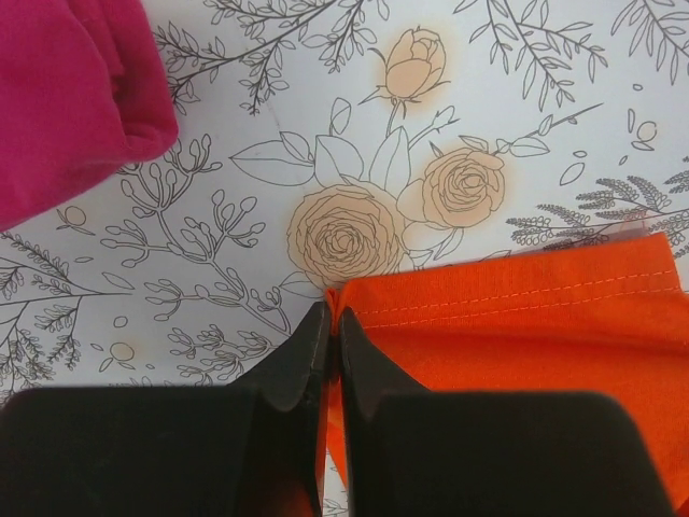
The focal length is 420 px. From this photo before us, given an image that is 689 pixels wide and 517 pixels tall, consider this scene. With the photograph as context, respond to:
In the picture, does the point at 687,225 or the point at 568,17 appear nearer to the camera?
the point at 568,17

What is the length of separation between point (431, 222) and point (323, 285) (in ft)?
0.140

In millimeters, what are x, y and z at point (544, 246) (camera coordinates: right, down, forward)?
(70, -5, 141)

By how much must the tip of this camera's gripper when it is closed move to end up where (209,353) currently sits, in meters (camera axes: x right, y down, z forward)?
(-0.047, 0.017, 0.011)

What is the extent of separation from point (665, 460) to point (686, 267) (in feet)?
0.252

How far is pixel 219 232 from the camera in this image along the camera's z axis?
0.458ft

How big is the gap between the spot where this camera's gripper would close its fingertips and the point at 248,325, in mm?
32

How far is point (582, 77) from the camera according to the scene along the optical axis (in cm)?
11.9

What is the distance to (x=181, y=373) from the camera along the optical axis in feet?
0.540

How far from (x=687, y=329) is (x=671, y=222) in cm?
3.7

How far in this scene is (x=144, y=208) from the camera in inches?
5.36

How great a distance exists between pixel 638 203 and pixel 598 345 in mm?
50

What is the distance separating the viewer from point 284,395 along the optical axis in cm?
7.2

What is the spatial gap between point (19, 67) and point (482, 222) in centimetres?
13.2

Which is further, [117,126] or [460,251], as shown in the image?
[460,251]

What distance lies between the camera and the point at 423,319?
0.146 m

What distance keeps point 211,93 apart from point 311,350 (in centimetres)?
7.9

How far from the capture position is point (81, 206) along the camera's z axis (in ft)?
0.446

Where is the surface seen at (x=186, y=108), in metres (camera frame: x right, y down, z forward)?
(-0.044, -0.045, 0.123)

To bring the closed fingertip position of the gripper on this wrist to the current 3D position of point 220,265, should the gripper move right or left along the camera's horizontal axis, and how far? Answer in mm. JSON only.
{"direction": "left", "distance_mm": 38}

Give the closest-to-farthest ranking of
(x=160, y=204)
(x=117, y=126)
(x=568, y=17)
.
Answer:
1. (x=117, y=126)
2. (x=568, y=17)
3. (x=160, y=204)

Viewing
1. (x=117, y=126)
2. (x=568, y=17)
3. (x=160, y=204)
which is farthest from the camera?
(x=160, y=204)

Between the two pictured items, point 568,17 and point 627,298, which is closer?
point 568,17

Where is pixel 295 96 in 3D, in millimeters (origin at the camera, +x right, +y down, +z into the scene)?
(-12, -48, 122)

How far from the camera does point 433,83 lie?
0.120 metres

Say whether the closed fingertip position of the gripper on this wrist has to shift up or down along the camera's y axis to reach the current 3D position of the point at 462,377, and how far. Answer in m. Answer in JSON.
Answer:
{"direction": "down", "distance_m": 0.022}

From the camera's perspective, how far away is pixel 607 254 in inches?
5.44
